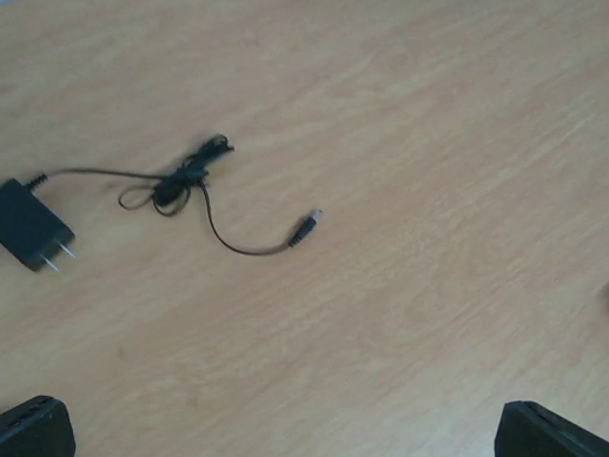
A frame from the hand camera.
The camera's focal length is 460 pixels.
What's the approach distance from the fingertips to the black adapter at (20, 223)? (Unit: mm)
About 189 millimeters.

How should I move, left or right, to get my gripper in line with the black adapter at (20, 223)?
Left, that's it.

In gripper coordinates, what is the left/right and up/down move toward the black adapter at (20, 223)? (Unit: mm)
The gripper should go 163 millimeters to the left and 30 millimeters down.

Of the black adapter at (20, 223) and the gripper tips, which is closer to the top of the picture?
The black adapter at (20, 223) is nearer the top of the picture than the gripper tips.

